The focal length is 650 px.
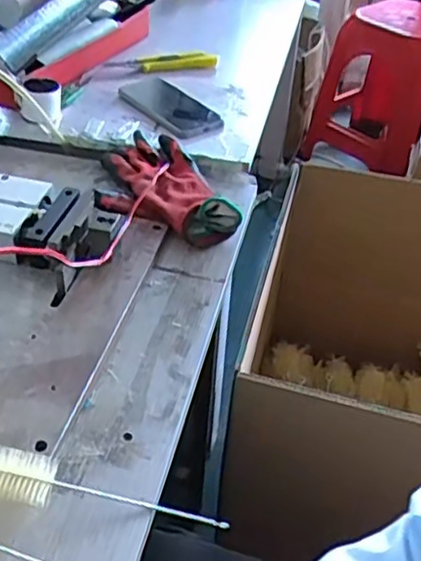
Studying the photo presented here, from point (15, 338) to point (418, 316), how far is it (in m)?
0.752

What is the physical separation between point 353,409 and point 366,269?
1.597ft

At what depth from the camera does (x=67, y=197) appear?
686 mm

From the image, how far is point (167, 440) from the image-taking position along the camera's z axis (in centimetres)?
51.9

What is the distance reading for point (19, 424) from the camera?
50.9 cm

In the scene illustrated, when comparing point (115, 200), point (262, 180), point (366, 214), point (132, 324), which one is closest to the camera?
point (132, 324)

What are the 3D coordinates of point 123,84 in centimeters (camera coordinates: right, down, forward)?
(-13.4, -30.2, 98.2)

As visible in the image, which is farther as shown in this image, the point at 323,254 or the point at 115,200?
the point at 323,254

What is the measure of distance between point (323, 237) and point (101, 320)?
53.1 cm

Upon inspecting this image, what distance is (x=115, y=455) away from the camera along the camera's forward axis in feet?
1.649

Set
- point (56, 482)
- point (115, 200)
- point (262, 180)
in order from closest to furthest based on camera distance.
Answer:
point (56, 482)
point (115, 200)
point (262, 180)

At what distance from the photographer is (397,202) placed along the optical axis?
944mm

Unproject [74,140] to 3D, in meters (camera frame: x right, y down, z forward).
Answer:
(-0.180, -0.186, 0.847)

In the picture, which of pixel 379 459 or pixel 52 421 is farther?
pixel 379 459

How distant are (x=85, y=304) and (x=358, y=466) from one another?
313 millimetres

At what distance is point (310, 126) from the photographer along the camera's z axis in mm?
2184

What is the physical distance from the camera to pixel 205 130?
2.853 ft

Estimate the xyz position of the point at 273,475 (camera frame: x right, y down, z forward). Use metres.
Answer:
(0.067, 0.208, 0.705)

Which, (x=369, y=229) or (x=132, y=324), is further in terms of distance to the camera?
(x=369, y=229)

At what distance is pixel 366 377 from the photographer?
101.0 centimetres

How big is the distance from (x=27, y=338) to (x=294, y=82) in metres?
1.612

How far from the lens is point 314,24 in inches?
91.31

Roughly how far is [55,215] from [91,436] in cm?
24.9
